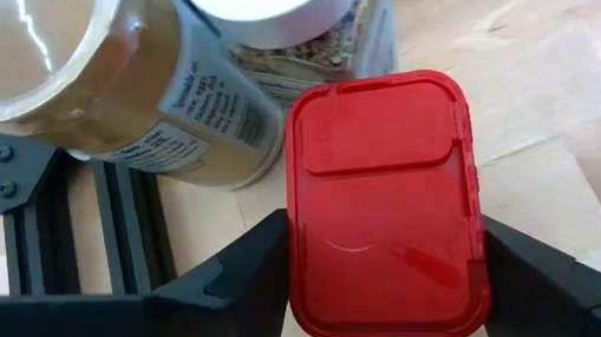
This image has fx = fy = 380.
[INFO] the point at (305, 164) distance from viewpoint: 95 mm
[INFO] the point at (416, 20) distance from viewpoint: 185 mm
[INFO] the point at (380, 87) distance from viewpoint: 93 mm
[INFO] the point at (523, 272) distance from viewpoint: 71 mm
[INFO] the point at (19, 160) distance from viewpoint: 212 mm
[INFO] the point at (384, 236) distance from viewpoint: 87 mm
